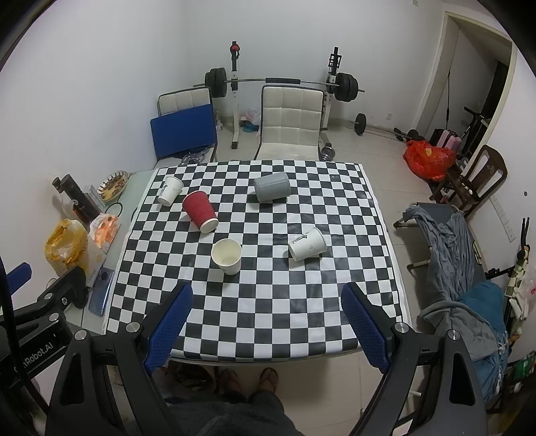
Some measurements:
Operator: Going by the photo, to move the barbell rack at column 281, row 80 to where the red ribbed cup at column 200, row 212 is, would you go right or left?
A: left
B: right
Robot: A
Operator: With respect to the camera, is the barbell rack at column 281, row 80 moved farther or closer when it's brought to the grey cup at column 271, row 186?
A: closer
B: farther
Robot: A
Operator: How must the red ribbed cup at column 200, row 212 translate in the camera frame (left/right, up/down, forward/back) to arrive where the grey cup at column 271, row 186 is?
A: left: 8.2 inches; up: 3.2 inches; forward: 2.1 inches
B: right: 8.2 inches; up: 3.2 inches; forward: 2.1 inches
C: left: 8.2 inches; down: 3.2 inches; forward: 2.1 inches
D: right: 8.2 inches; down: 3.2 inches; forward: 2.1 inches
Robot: B
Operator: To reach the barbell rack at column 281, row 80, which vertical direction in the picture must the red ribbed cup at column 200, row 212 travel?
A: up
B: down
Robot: A
